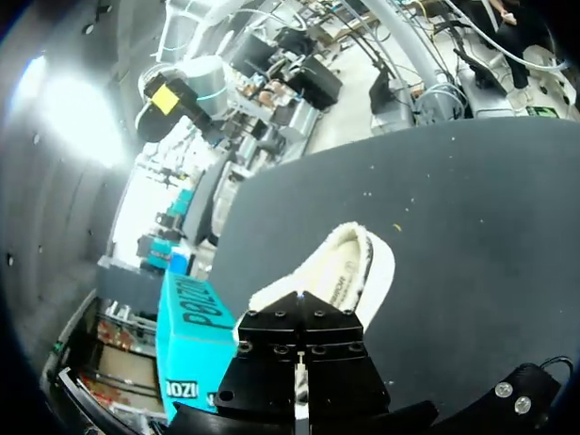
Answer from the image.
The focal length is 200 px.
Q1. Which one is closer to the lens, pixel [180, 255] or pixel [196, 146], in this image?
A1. Pixel [180, 255]

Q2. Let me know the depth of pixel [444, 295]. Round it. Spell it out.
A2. Thirteen centimetres

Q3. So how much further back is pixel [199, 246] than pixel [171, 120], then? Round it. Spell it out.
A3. One hundred one centimetres

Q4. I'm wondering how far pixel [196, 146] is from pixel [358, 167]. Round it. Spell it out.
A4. Four hundred forty-two centimetres

